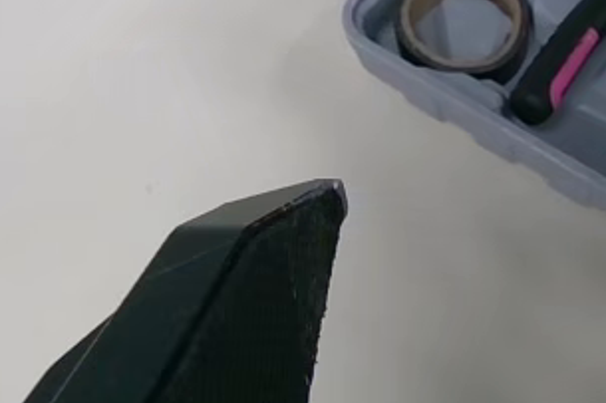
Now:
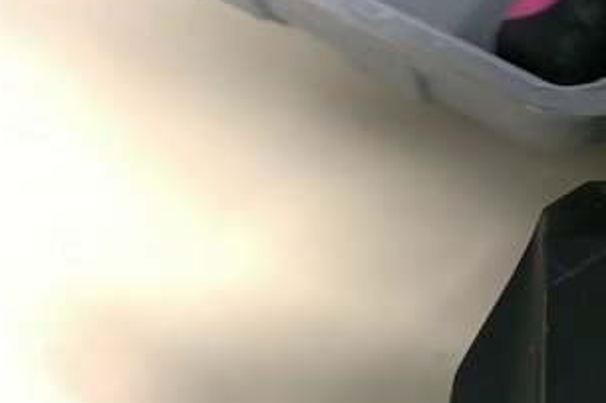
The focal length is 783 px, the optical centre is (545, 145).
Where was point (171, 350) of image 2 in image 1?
[466, 311]
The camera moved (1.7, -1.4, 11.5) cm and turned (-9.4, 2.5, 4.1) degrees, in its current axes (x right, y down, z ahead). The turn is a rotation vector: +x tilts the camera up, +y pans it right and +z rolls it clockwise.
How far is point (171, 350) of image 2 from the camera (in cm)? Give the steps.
Same point in image 1: (466, 311)
Lens distortion: small
Without the rotation = (466, 311) rotated by (9.4, -2.5, -4.1) degrees = (441, 187)
Parallax in x = 441 - 171 = 270 px
Pixels from centre = 441 - 545 = -104 px
Depth = (focal length * move right - pixels from centre * move ahead) / parallax = (783 * 1.7 - (-104) * 11.5) / 270 = (1331.1 - (-1196)) / 270 = 2527.1 / 270 = 9.4 cm
